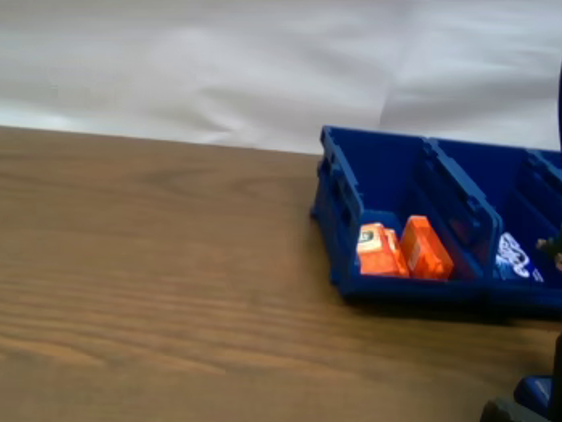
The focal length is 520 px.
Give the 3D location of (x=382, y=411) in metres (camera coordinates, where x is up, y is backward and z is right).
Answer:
(-0.121, -0.318, 0.060)

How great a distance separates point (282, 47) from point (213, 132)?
0.123 metres

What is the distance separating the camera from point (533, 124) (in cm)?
65.1

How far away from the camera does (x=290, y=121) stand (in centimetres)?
61.2

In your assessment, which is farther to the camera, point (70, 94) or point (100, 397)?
point (70, 94)

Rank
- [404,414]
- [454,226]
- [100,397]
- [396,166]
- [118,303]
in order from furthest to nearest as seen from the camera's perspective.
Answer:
[396,166] > [454,226] > [118,303] > [404,414] > [100,397]

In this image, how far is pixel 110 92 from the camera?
22.59 inches

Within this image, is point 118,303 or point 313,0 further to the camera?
point 313,0

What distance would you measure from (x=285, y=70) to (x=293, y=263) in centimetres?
24.0

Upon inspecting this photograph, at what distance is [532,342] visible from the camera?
40.1cm

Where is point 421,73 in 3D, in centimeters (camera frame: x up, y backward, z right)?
(14.9, -59.6, 14.9)

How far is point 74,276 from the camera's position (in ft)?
1.226

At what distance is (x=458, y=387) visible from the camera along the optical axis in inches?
13.71

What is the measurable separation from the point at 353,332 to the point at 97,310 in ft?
0.593

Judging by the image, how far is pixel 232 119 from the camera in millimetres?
604

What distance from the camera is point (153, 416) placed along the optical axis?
0.283 metres

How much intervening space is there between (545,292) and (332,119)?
29.9cm

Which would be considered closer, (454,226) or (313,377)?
(313,377)

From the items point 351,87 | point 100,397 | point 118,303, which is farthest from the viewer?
point 351,87

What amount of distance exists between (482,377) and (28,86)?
52.6 cm

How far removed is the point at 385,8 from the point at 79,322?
0.428m

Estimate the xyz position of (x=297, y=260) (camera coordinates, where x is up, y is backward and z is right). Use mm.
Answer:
(-41, -441, 12)

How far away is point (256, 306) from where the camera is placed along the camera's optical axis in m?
0.382
